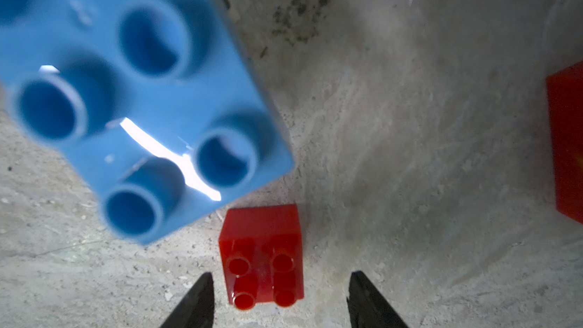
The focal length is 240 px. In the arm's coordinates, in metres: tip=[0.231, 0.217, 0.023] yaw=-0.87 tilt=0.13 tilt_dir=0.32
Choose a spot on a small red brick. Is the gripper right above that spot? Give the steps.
Small red brick: at (263, 255)
Where the gripper would land: (279, 284)
Error right in the picture ≈ -0.006 m
Error up in the picture ≈ 0.015 m
Picture right, in the arm's axes = (cos(yaw), sin(yaw)) = (cos(-0.87), sin(-0.87)) = (0.645, -0.764)
Picture up, in the arm's axes = (-sin(yaw), cos(yaw)) = (0.764, 0.645)
Move = error right * picture right + error up * picture up = -0.006 * (0.645, -0.764) + 0.015 * (0.764, 0.645) = (0.008, 0.014) m
Goal = tip + move = (0.231, 0.217) + (0.008, 0.014) = (0.239, 0.231) m
Distance to move = sqrt(0.008^2 + 0.014^2) = 0.016 m
Lined up (within 0.02 m)? 0.016 < 0.02, so yes
